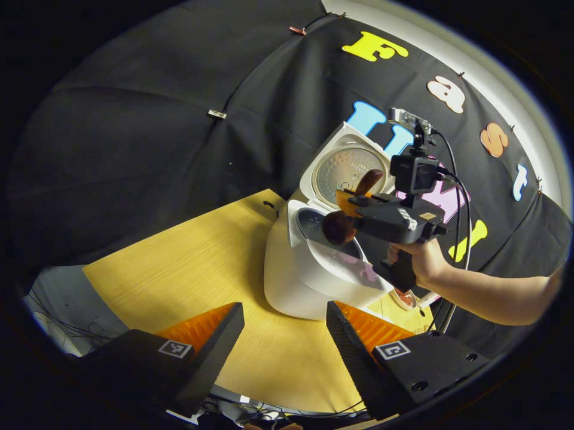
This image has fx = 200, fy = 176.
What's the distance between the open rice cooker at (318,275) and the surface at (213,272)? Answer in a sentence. Measured point to point, the open rice cooker at (318,275) and the surface at (213,272) are 21.8 cm apart.
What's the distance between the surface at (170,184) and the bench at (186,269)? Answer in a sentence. Measured point to point, the surface at (170,184) and the bench at (186,269) are 63.1 cm apart.
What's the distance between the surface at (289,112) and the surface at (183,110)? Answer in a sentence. Measured point to point, the surface at (289,112) and the surface at (183,110) are 45.7 cm apart.
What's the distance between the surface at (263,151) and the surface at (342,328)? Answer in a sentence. Measured point to point, the surface at (263,151) and the surface at (342,328) are 86.0 cm apart.
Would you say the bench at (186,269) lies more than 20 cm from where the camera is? yes
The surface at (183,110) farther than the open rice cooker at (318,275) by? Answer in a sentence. The extra depth of the surface at (183,110) over the open rice cooker at (318,275) is 28.4 cm.
